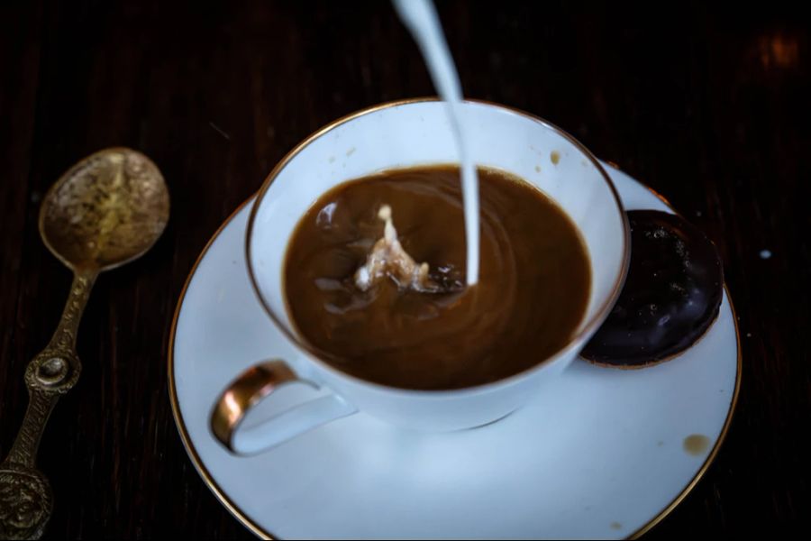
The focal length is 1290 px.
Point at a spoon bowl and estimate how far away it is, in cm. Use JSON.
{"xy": [104, 210], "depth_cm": 37.1}
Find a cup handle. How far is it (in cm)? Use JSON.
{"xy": [277, 424], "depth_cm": 28.1}
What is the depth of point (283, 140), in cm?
38.9
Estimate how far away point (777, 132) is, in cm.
38.3
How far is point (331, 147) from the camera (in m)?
0.316
